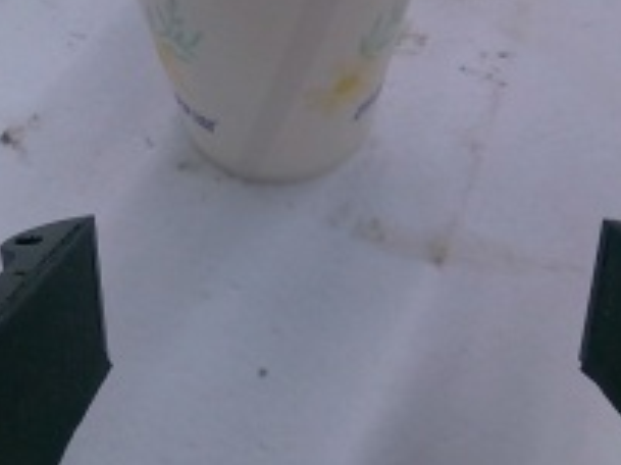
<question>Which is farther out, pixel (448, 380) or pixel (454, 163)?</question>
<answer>pixel (454, 163)</answer>
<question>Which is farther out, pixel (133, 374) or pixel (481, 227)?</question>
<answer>pixel (481, 227)</answer>
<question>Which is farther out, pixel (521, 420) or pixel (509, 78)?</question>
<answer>pixel (509, 78)</answer>
